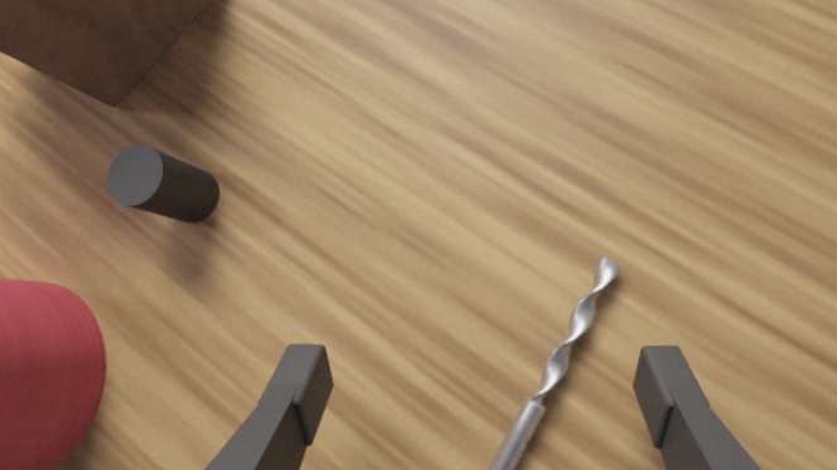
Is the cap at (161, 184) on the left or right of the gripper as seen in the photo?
Left

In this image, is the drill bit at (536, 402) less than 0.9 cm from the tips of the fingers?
No

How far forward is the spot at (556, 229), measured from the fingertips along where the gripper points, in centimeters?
4 cm

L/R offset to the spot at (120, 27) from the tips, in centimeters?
12 cm left

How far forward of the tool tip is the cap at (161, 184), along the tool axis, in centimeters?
4 cm

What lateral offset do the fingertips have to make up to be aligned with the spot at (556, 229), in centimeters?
2 cm right

